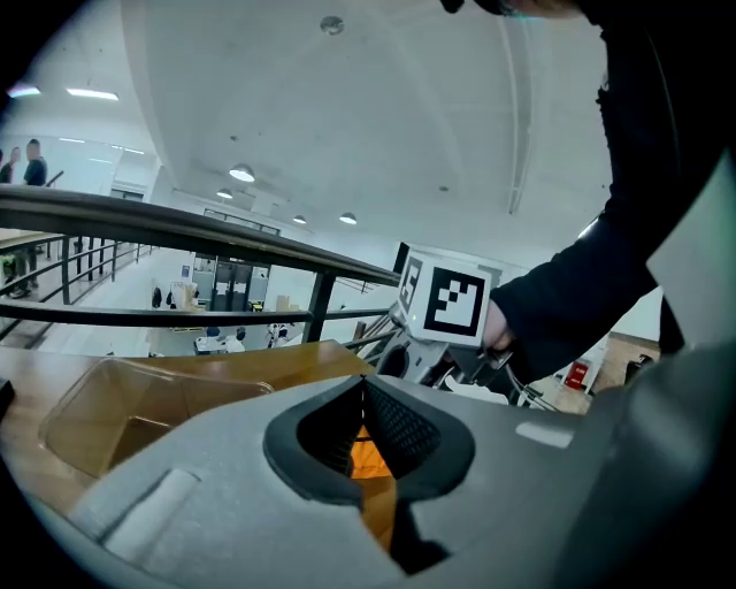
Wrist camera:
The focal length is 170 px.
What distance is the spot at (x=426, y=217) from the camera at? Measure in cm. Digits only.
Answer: 491
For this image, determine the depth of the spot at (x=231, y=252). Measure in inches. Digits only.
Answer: 14
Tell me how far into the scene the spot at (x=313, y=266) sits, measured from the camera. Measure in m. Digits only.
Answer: 0.58
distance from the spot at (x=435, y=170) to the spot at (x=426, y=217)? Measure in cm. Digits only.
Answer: 182
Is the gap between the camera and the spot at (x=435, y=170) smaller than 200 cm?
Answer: no
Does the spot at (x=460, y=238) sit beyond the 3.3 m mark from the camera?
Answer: yes
